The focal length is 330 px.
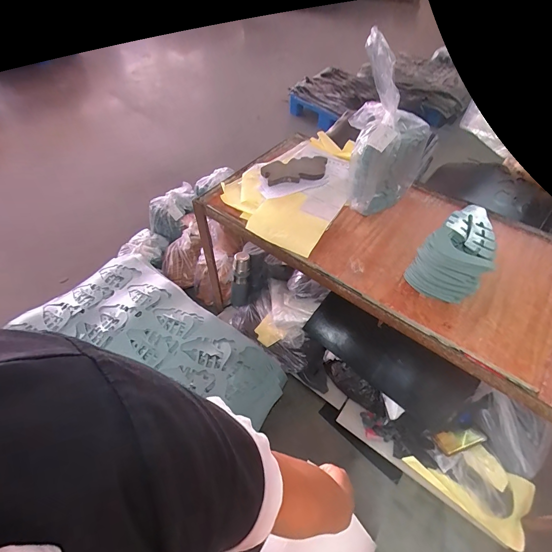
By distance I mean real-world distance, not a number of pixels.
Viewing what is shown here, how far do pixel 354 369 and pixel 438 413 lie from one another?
0.288 metres

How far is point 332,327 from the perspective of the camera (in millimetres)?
1147

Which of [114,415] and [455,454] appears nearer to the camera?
[114,415]

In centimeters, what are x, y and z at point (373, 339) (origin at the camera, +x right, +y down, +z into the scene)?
(33.3, 21.7, 110.9)

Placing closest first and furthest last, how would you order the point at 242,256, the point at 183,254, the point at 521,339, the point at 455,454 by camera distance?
the point at 521,339 < the point at 455,454 < the point at 242,256 < the point at 183,254

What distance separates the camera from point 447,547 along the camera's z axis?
1.028 meters

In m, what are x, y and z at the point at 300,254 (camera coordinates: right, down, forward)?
(0.062, -0.053, 0.816)

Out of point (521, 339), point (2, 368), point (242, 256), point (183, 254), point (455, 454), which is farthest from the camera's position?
point (183, 254)

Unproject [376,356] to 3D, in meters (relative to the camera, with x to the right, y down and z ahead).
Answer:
(0.341, 0.275, 1.106)

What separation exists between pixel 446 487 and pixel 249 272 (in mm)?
940

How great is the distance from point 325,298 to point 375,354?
0.254 meters

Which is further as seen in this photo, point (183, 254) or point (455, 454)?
point (183, 254)

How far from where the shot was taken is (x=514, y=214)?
152.0cm

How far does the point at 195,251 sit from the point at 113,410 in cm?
145.2

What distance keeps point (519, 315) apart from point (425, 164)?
137.4 centimetres

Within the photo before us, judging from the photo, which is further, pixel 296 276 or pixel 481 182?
pixel 481 182

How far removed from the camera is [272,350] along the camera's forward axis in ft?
3.983

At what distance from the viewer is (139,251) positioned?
168.8cm

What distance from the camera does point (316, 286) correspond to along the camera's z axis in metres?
1.192

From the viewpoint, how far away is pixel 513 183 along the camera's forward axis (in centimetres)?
162.3

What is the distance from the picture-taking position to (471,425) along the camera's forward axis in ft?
3.459

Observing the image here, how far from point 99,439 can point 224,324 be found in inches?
44.84

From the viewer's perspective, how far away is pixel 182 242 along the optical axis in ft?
5.214
